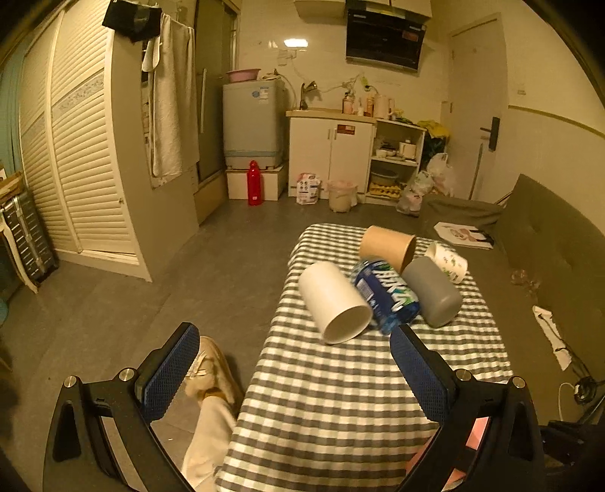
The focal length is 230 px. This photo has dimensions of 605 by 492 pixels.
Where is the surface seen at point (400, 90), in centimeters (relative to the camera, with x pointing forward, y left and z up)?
(165.9, -104.7, 165.3)

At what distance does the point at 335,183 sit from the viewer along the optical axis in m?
1.807

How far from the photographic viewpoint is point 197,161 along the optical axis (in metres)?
1.495

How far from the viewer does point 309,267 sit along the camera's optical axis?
326mm

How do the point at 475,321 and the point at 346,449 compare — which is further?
the point at 475,321

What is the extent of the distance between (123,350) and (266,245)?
1.009 metres

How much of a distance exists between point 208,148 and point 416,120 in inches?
78.35

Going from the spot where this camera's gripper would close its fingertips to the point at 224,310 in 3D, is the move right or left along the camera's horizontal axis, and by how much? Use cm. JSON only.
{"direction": "left", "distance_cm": 30.6}

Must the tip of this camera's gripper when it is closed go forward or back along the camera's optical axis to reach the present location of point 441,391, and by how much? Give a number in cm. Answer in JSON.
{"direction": "back", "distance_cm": 7.1}

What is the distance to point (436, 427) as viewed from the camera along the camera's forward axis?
178 mm

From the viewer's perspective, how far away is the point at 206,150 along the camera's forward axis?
1.586 meters

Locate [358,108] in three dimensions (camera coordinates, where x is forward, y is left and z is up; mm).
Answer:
(1655, -561, 1302)

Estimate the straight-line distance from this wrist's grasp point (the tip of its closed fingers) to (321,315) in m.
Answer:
0.149

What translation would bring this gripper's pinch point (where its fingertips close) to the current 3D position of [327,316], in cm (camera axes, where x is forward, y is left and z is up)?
(13.2, -4.0, -3.1)

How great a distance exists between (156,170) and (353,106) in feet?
5.414

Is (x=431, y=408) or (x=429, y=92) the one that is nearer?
(x=431, y=408)

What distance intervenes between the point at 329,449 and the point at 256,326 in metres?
0.775

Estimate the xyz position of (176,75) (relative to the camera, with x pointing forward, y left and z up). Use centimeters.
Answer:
(84.7, 63.7, 100.3)

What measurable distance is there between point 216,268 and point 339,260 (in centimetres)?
93.3

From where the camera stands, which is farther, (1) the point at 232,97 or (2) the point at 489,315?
(1) the point at 232,97

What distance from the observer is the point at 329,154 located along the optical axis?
1.831 m

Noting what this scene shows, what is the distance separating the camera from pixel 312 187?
191.1 cm

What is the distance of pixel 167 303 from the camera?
98.7 centimetres

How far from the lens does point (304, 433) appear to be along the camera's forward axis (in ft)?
0.629

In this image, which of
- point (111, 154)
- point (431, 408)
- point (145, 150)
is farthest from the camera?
point (145, 150)

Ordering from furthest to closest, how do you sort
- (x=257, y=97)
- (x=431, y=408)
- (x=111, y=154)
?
1. (x=257, y=97)
2. (x=111, y=154)
3. (x=431, y=408)

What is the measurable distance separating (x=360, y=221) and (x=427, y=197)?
0.709 meters
